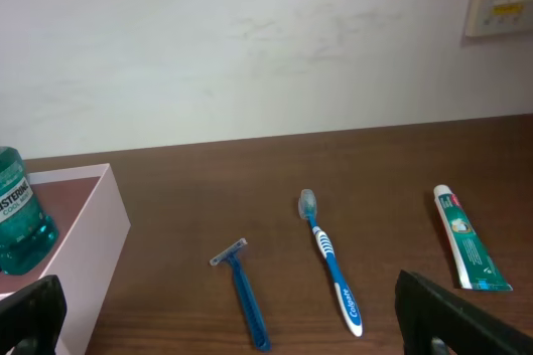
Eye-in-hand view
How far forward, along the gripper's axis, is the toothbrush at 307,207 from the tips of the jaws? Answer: 26.2 centimeters
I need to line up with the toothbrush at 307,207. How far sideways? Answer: 10.1 centimeters to the right
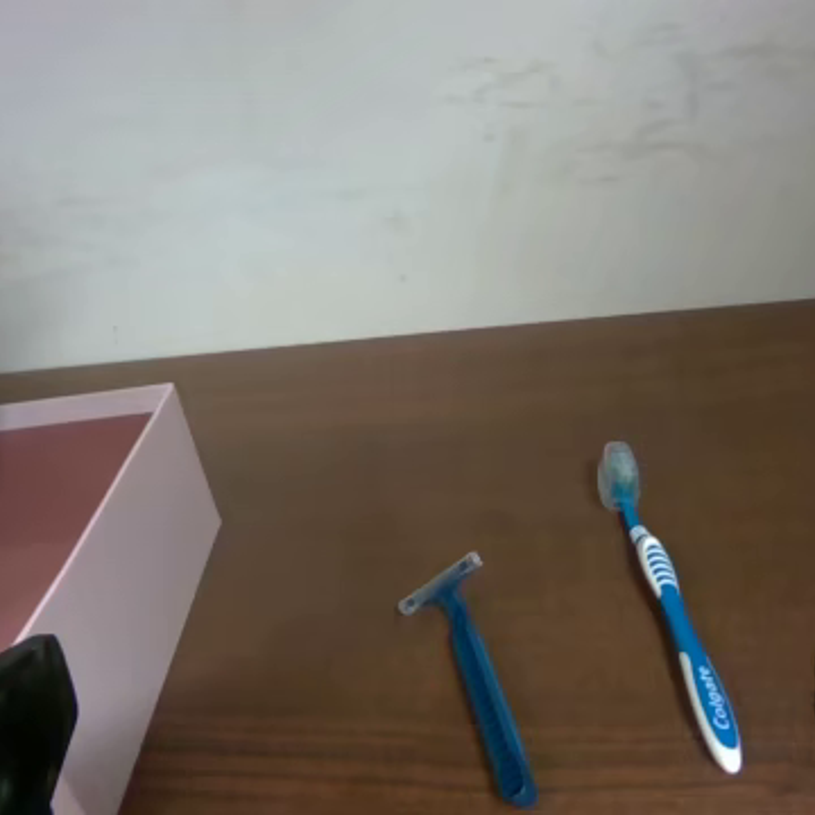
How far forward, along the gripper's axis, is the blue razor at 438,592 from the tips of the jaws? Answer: 20.7 centimeters
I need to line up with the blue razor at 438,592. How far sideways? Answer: 0.5 centimeters to the right
